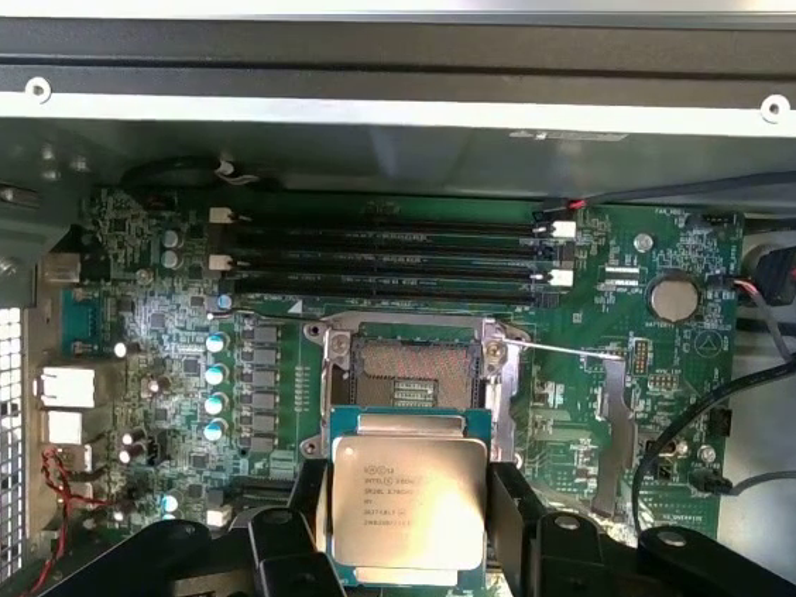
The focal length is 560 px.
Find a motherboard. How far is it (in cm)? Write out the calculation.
Pixel: (256, 316)
Opposite edges: (61, 360), (730, 369)
Span in pixels = sqrt((730 - 61)^2 + (369 - 360)^2) = 669 px
Physical span: about 30.6 cm
Distance = focal length * physical span / span in pixels = 560 * 30.6 / 669 = 25.6 cm
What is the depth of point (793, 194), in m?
0.211
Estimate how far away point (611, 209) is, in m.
0.252
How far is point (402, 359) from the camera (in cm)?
25.5
